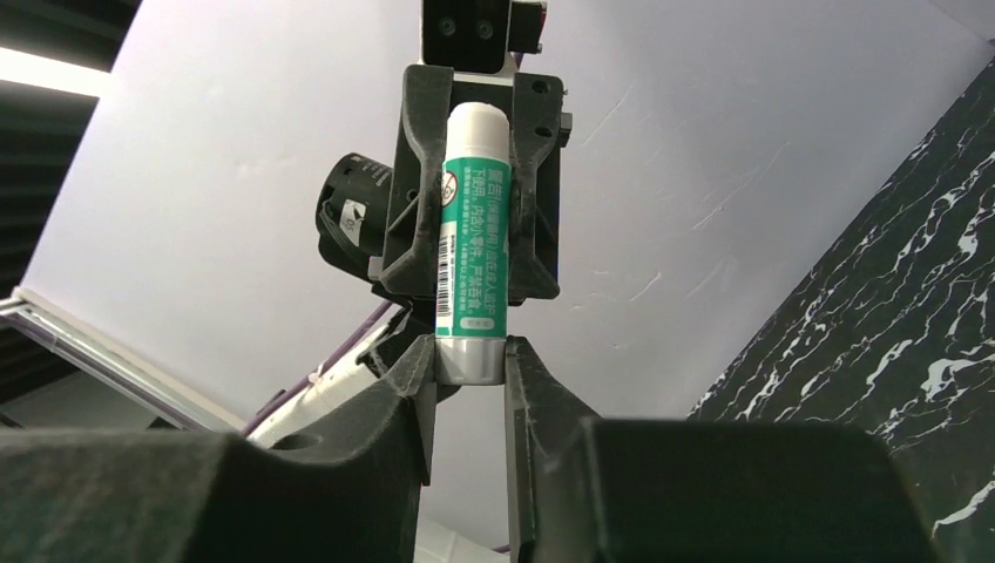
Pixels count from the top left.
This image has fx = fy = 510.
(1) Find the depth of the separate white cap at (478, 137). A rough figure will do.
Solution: About 14 cm.
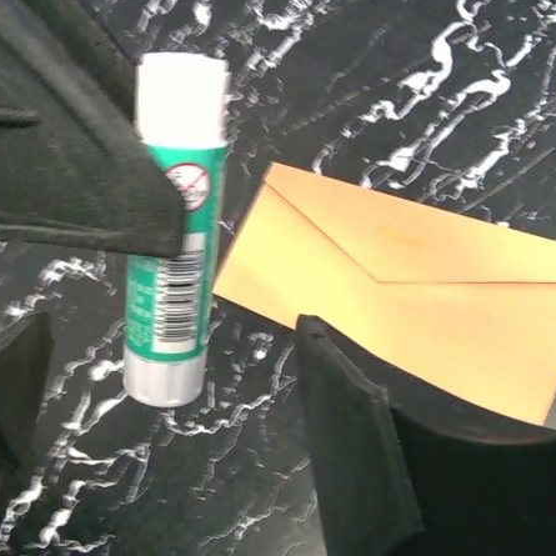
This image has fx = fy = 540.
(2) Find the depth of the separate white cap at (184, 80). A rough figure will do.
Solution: About 10 cm.
